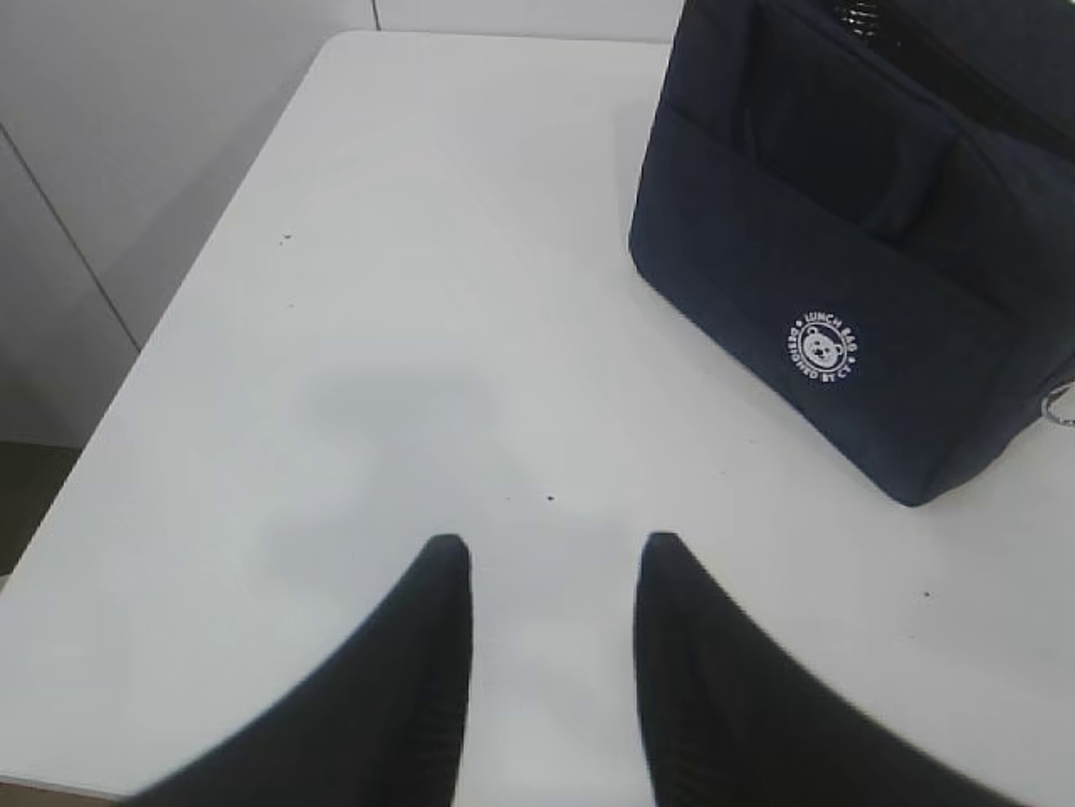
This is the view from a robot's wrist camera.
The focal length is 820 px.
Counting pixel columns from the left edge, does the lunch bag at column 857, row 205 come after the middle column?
yes
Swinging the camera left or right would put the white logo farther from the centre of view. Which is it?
left
